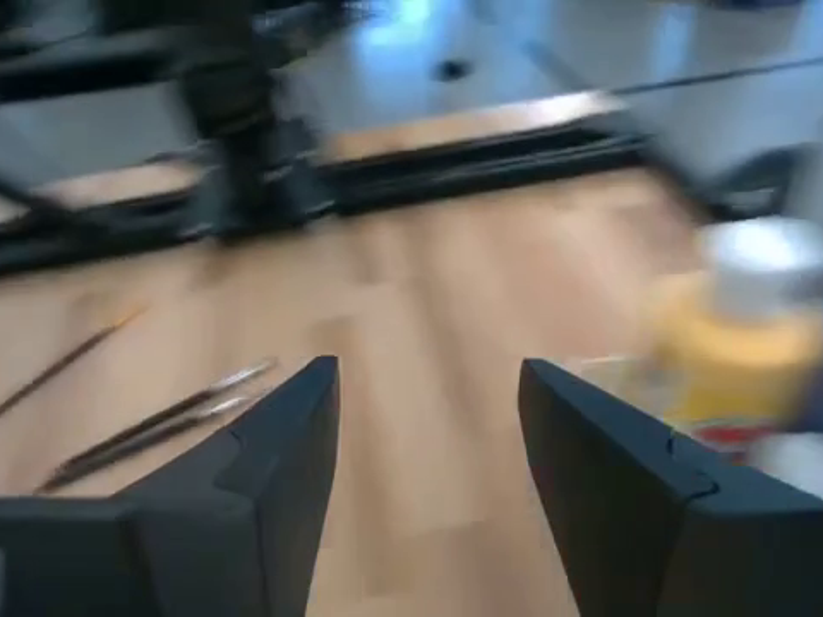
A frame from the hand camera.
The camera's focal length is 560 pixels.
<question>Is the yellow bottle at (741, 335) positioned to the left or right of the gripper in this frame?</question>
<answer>Right.</answer>
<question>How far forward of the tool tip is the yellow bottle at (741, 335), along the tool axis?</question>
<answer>7 centimetres.</answer>
